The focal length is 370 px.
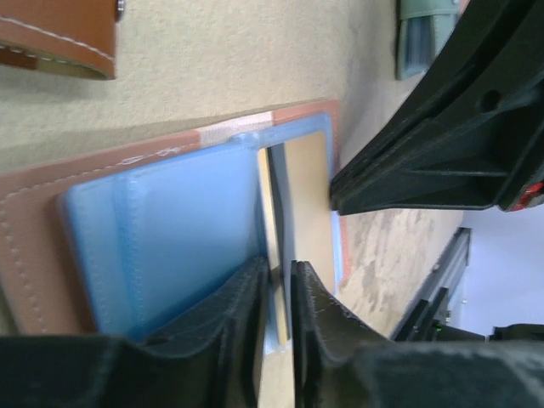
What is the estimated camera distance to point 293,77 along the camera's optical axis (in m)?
0.164

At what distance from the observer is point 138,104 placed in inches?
4.19

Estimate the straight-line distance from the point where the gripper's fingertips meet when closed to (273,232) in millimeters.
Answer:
14

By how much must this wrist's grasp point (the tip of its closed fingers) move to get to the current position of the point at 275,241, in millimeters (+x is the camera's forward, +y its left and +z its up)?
(4, 1, 10)

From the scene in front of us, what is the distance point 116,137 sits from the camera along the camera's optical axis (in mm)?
103

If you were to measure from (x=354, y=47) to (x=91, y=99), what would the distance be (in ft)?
0.516

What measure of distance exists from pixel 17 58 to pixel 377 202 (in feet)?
0.487

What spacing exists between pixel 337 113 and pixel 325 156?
0.032 metres

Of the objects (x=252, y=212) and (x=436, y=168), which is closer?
(x=252, y=212)

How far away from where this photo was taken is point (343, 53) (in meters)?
0.198

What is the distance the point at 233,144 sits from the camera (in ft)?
0.432

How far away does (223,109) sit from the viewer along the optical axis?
0.436ft

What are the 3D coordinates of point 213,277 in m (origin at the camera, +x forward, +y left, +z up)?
(0.127, 0.020, -0.025)

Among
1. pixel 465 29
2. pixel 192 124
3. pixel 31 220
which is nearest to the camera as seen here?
pixel 31 220

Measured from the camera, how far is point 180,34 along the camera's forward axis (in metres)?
0.114

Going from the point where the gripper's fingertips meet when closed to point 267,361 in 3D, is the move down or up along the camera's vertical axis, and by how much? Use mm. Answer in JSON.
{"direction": "down", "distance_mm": 51}

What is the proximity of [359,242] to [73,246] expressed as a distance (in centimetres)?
19.1

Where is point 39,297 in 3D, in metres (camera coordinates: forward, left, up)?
(0.091, 0.056, -0.022)

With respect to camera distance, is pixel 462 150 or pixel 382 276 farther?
pixel 382 276

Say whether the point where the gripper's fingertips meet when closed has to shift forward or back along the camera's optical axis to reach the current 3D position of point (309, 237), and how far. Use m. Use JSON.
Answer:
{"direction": "forward", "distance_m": 0.027}

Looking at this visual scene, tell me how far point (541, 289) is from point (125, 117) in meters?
0.723

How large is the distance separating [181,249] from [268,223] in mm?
43

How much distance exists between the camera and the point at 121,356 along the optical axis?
3.5 cm

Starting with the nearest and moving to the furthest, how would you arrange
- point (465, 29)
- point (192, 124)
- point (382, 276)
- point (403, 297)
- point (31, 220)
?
point (31, 220) → point (192, 124) → point (465, 29) → point (382, 276) → point (403, 297)

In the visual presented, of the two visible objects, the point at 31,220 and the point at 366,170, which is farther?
the point at 366,170

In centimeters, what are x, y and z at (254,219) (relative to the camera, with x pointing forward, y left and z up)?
(14.1, 0.6, -0.6)

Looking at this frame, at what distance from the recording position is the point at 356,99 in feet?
0.713
